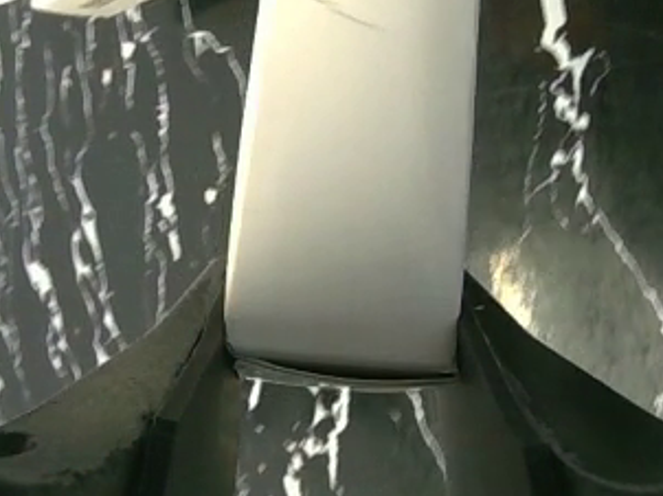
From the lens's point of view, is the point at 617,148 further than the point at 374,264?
Yes

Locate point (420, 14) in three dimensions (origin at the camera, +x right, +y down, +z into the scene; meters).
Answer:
(0.013, -0.034, 0.122)

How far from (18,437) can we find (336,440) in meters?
0.215

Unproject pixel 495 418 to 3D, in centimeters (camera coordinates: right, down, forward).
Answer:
(1.7, 1.7, 8.8)

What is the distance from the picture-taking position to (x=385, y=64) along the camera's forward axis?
0.121 m

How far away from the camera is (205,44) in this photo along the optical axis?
317 mm

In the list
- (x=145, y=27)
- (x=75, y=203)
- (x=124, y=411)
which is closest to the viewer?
(x=124, y=411)

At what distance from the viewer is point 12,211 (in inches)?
18.01

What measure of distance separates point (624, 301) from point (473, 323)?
106mm

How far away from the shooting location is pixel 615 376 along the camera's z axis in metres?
0.209

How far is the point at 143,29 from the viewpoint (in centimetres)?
34.7

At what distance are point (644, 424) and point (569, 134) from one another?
0.140 metres

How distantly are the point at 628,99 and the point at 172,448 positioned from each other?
0.154 m

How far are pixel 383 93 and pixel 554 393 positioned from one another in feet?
0.167

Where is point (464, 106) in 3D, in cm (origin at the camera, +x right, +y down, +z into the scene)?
(1.9, -2.0, 12.2)

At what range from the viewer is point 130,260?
37.1 centimetres

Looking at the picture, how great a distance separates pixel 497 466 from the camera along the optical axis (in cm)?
8.8

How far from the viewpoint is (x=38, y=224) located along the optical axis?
434 mm

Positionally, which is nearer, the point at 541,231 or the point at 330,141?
the point at 330,141

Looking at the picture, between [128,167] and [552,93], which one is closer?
[552,93]

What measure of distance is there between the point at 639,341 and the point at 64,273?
0.965ft

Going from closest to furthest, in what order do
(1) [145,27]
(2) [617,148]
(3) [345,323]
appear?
(3) [345,323] → (2) [617,148] → (1) [145,27]

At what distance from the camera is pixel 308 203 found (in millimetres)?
119
